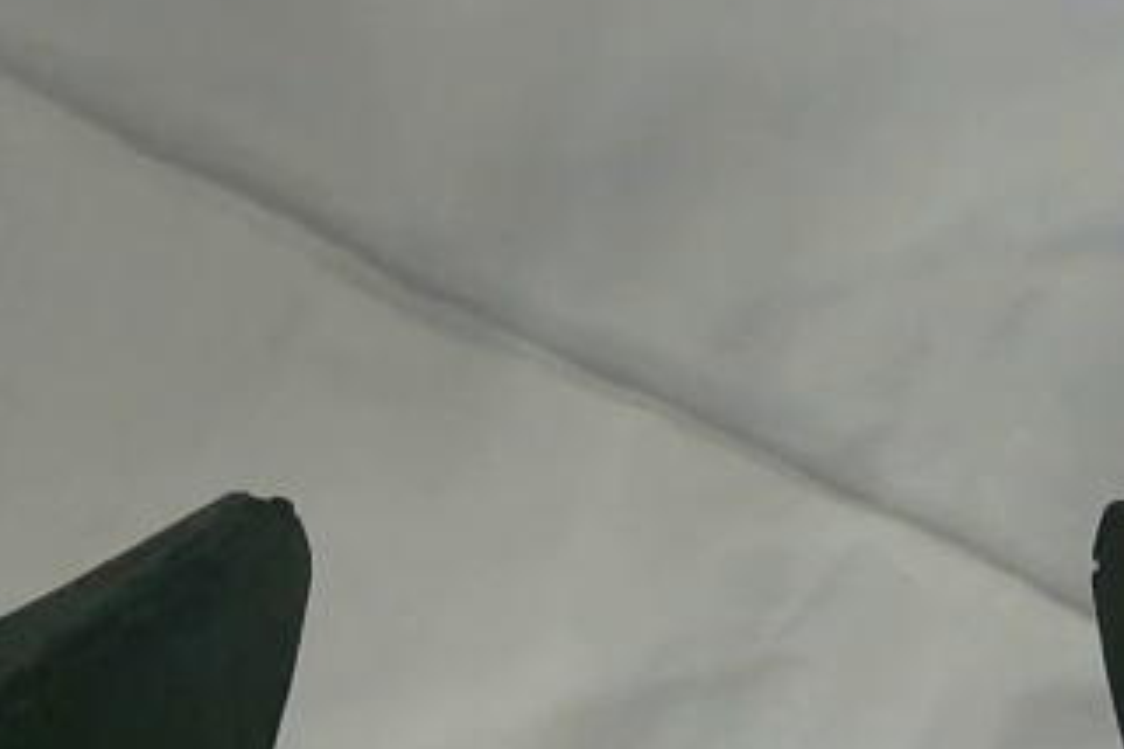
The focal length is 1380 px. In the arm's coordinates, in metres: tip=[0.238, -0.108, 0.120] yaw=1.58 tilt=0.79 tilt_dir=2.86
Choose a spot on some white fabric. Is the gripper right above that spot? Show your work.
White fabric: at (1041, 22)
Going straight down, the gripper lands at: (539, 398)
Gap right in the picture ≈ 0.097 m
Gap up in the picture ≈ 0.070 m
Picture right, in the arm's axes = (cos(yaw), sin(yaw)) = (cos(1.58), sin(1.58)) = (-0.009, 1.000)
Picture up, in the arm's axes = (-sin(yaw), cos(yaw)) = (-1.000, -0.009)
Move = gap right × picture right + gap up × picture up = 0.097 × (-0.009, 1.000) + 0.070 × (-1.000, -0.009) = (-0.071, 0.096) m
New position = tip + move = (0.238, -0.108) + (-0.071, 0.096) = (0.167, -0.012) m
Length of the move = √((-0.071)² + 0.096²) = 0.119 m
Lined up (within 0.02 m)? 0.119 ≥ 0.02, so no
